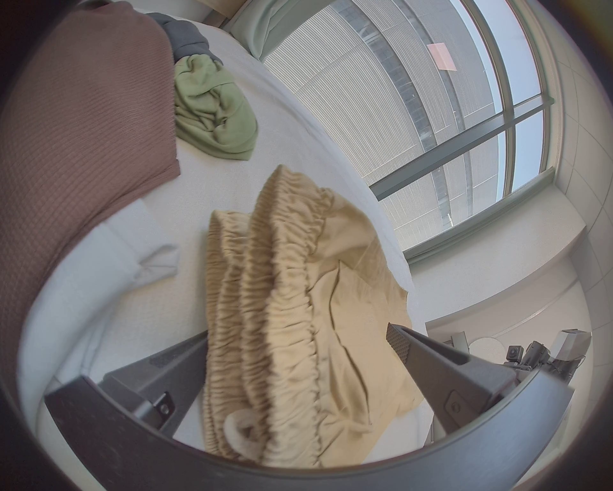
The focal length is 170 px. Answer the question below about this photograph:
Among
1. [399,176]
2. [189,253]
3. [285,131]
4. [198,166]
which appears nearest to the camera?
[189,253]

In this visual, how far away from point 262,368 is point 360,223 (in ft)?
0.359

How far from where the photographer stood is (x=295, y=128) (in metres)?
0.332

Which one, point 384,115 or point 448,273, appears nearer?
point 384,115

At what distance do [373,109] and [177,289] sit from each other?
1.279 metres

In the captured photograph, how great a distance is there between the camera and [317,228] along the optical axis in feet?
0.274

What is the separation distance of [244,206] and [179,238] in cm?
5.8

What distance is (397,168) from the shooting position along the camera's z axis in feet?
4.001

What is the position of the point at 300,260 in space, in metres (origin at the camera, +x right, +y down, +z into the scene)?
(-0.003, 0.006, 0.073)

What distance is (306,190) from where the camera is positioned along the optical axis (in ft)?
0.251

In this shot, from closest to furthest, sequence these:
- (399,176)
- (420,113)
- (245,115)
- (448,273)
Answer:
(245,115) → (420,113) → (399,176) → (448,273)

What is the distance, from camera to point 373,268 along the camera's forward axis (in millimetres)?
190

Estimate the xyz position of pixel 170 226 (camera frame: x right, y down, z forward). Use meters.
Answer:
(-0.075, -0.011, 0.075)

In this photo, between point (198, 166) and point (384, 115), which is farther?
point (384, 115)

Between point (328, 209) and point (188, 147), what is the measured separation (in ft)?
0.393

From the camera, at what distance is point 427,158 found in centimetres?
107.1

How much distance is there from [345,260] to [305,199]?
0.078 m

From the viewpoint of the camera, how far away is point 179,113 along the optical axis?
8.7cm

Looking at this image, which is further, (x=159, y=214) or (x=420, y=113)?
(x=420, y=113)

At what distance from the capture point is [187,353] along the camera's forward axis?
48 millimetres

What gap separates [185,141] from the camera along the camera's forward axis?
0.099 metres

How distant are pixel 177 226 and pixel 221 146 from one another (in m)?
0.079

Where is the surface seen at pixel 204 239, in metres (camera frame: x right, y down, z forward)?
(-0.061, -0.004, 0.090)
